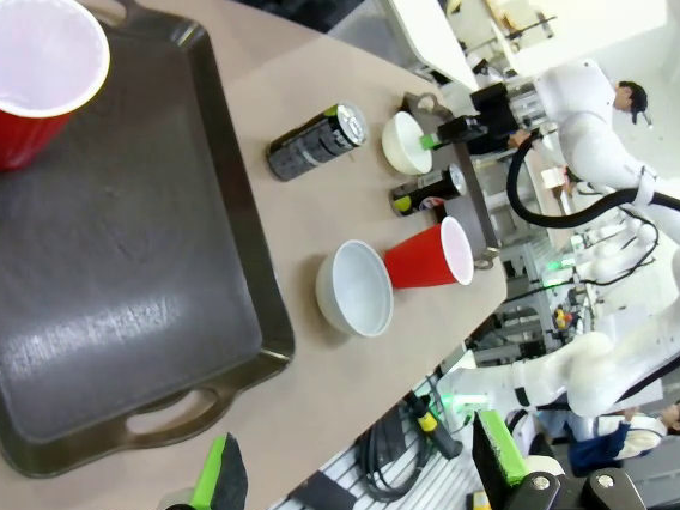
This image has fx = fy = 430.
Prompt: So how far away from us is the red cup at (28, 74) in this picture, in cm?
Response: about 24cm

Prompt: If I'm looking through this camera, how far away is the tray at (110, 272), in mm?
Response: about 312mm

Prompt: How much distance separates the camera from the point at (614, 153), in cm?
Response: about 44cm

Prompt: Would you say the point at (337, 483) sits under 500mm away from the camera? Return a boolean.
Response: false

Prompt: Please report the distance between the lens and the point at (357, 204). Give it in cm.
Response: about 62cm

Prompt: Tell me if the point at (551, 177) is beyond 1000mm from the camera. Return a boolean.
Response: true

